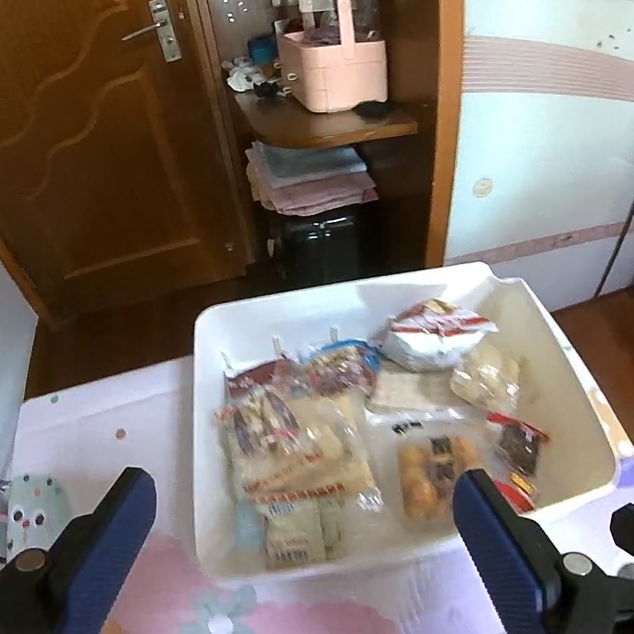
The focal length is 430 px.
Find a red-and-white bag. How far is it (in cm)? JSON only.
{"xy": [434, 335], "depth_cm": 36.2}
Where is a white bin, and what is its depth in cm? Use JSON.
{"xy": [207, 425], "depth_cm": 33.8}
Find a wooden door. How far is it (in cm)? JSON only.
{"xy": [46, 99], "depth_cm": 87.6}
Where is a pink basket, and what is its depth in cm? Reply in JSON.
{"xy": [337, 71], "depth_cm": 69.1}
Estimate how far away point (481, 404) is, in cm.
34.6
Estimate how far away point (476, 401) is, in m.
0.347
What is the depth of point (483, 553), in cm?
9.0
